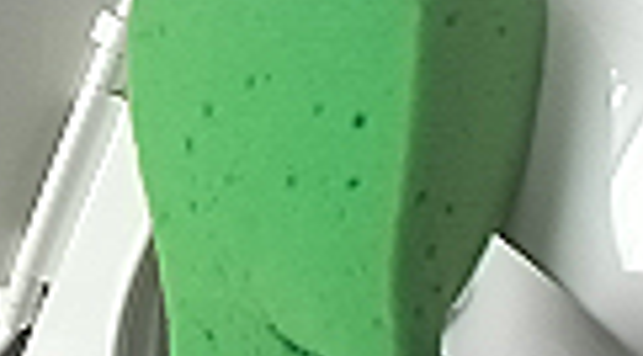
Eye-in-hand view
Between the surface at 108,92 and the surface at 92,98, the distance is 1 cm.
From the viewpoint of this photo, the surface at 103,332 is 26 cm away.
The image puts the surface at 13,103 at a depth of 25 cm.
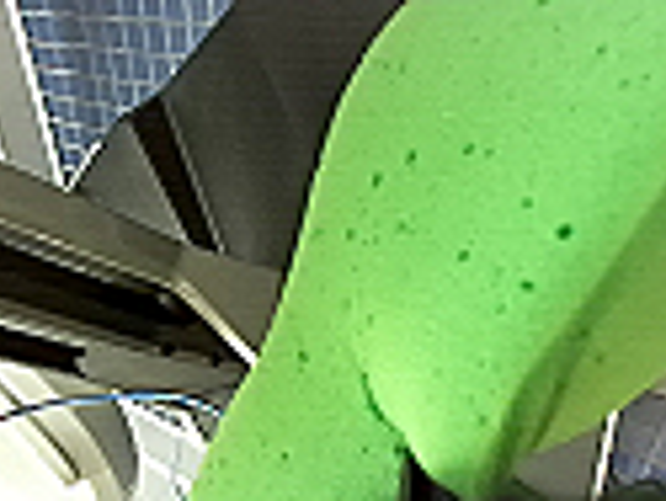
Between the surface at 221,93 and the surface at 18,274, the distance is 26 cm.
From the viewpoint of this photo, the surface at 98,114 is 95 cm away.
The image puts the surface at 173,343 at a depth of 29 cm.
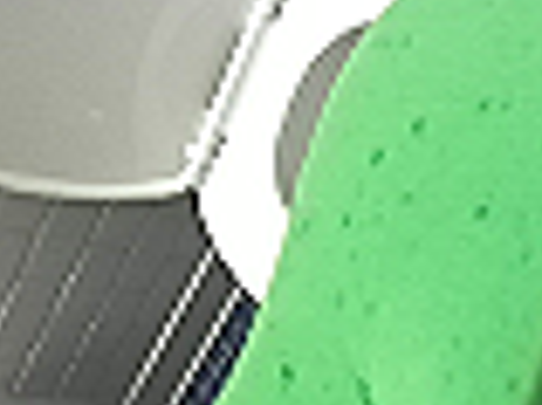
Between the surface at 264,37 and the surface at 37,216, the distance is 49 cm.
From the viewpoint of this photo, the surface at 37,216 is 94 cm away.
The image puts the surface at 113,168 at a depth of 63 cm.
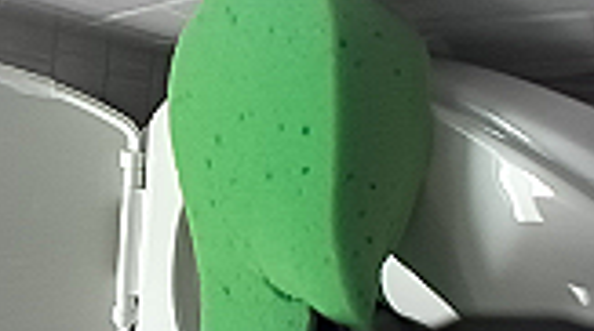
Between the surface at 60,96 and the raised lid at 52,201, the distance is 11 cm.
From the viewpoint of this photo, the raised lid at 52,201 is 33 cm away.
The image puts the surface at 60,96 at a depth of 32 cm.
